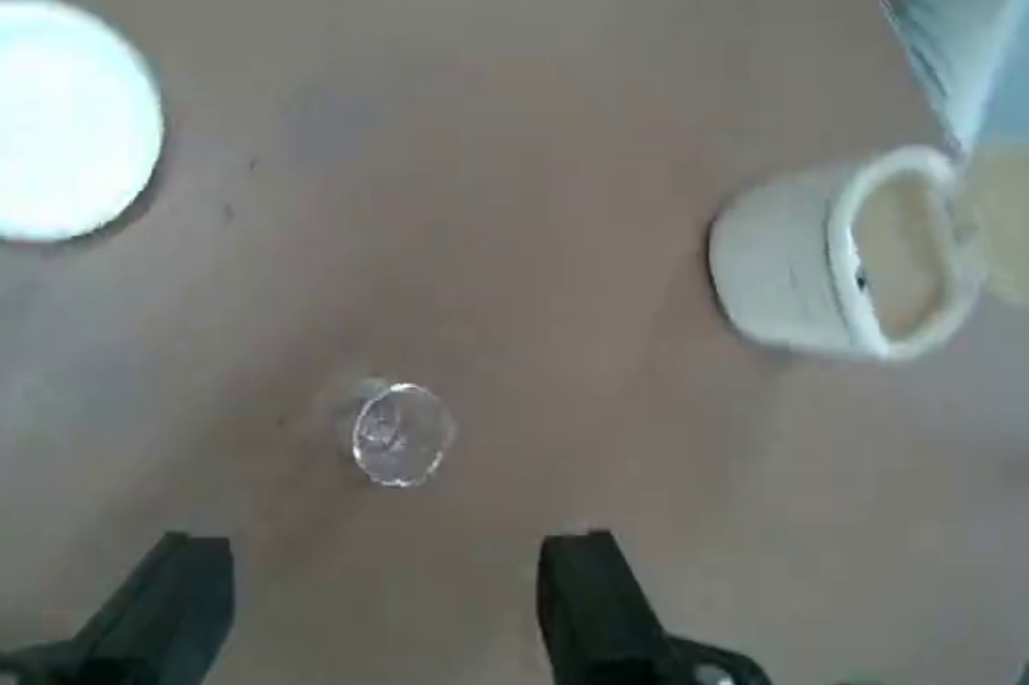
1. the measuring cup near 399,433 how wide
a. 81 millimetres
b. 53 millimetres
a
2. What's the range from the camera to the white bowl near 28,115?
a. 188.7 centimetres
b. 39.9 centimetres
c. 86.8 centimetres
b
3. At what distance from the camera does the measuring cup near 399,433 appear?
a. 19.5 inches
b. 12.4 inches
a
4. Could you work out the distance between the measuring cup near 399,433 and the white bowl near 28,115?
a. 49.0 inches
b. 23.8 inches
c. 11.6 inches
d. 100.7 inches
c
